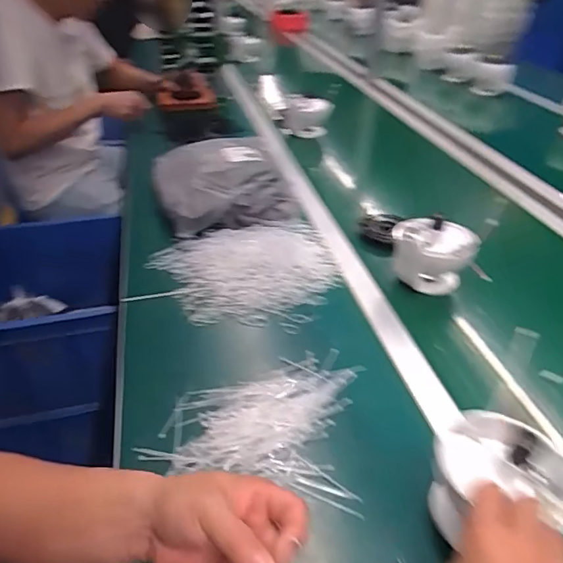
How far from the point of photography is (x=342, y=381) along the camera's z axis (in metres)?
0.592

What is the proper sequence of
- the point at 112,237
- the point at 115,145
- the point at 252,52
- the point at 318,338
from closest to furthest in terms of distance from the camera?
the point at 318,338 → the point at 112,237 → the point at 115,145 → the point at 252,52

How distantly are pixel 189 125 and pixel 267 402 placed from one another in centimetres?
91.6

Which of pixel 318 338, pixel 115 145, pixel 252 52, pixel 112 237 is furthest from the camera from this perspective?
pixel 252 52

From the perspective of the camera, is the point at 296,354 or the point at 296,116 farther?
the point at 296,116

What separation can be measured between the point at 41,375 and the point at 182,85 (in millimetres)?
859

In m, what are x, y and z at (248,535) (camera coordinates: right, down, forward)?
(-0.022, 0.170, 0.318)

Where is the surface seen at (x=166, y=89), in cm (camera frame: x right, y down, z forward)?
(-33.0, -54.8, 135.4)

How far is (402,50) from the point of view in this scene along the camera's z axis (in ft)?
7.128

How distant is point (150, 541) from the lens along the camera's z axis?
0.358 meters

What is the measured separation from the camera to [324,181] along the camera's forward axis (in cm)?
130.0

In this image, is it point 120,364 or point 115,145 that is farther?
point 115,145

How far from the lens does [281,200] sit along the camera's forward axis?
895 mm

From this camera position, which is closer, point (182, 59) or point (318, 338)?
point (318, 338)

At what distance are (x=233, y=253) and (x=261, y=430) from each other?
336mm

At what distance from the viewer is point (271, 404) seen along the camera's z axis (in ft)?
1.816

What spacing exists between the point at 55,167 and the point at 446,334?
113.7cm

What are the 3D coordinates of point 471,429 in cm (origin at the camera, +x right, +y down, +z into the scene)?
(17.6, 13.8, 43.9)

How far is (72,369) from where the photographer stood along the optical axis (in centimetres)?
101.0

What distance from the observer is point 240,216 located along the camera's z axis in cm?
85.9

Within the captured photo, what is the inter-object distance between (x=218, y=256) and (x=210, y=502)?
0.492 metres

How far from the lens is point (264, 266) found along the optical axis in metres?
0.756

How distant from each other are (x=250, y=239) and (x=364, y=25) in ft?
6.712
